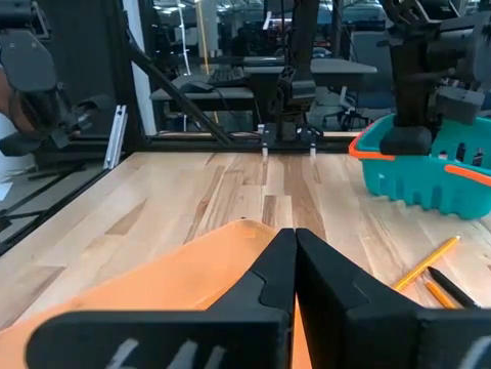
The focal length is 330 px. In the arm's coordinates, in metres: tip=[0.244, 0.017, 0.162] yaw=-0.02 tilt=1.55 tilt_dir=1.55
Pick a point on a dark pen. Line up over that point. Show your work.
Dark pen: pixel (456, 292)
Where the gripper would land: below the image
Offset right in the image ≈ 0.184 m
Offset up in the image ≈ 0.173 m
Image right, in the arm's axes = (cos(yaw), sin(yaw)) = (cos(-0.02), sin(-0.02)) = (1.000, -0.020)
Image up, in the arm's axes = (-sin(yaw), cos(yaw)) = (0.020, 1.000)
Move = offset right × image right + offset up × image up = 0.184 × (1.000, -0.020) + 0.173 × (0.020, 1.000) = (0.187, 0.169) m
Goal = tip + move = (0.244, 0.017) + (0.187, 0.169) = (0.431, 0.186) m
Distance to move = √(0.187² + 0.169²) = 0.252 m
Lined up before the move (within 0.02 m)? 0.252 ≥ 0.02, so no
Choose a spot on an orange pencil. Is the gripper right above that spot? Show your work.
Orange pencil: pixel (440, 251)
Where the gripper would land: below the image
Offset right in the image ≈ 0.201 m
Offset up in the image ≈ 0.243 m
Image right, in the arm's axes = (cos(yaw), sin(yaw)) = (cos(-0.02), sin(-0.02)) = (1.000, -0.020)
Image up, in the arm's axes = (-sin(yaw), cos(yaw)) = (0.020, 1.000)
Move = offset right × image right + offset up × image up = 0.201 × (1.000, -0.020) + 0.243 × (0.020, 1.000) = (0.206, 0.239) m
Goal = tip + move = (0.244, 0.017) + (0.206, 0.239) = (0.450, 0.256) m
Distance to move = √(0.206² + 0.239²) = 0.316 m
Lined up (within 0.02 m)? 0.316 ≥ 0.02, so no
